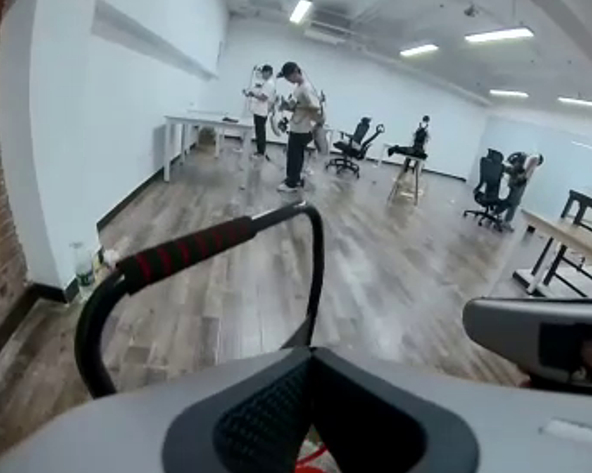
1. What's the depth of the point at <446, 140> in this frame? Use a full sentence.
In this image, the depth of the point at <446, 140> is roughly 5.67 metres.
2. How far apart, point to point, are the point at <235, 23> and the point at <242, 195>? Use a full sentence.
From the point at <235, 23> to the point at <242, 195> it is 4.57 metres.
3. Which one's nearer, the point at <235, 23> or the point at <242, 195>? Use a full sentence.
Of the point at <235, 23> and the point at <242, 195>, the lower depth value goes to the point at <242, 195>.
